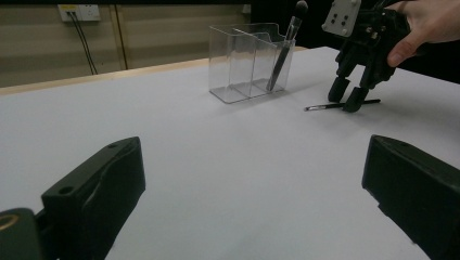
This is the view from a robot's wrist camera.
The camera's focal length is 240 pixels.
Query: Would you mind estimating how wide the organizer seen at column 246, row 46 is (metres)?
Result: 0.130 metres.
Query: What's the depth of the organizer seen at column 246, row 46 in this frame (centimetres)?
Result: 31.6 centimetres.
